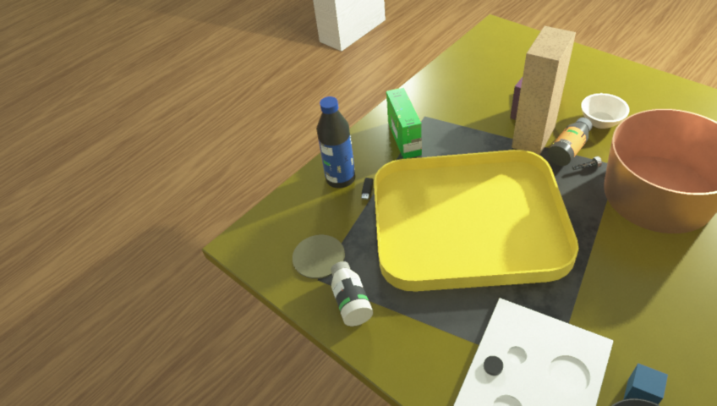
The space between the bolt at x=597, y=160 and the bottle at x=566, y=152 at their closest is 8 millimeters.
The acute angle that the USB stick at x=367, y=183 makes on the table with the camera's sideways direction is 80 deg.
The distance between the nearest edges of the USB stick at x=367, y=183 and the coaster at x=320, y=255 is 99 millimeters.
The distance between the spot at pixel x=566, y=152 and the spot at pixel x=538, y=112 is 89 millimeters.
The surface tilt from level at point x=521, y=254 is 0 deg.
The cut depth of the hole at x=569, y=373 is 4 millimeters.
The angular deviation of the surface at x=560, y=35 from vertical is 90 deg.
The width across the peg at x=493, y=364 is 27 millimeters.
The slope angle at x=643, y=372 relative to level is 0 deg.
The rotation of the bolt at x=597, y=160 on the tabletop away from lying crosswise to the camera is 14 deg.
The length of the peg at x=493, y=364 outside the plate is 7 millimeters.
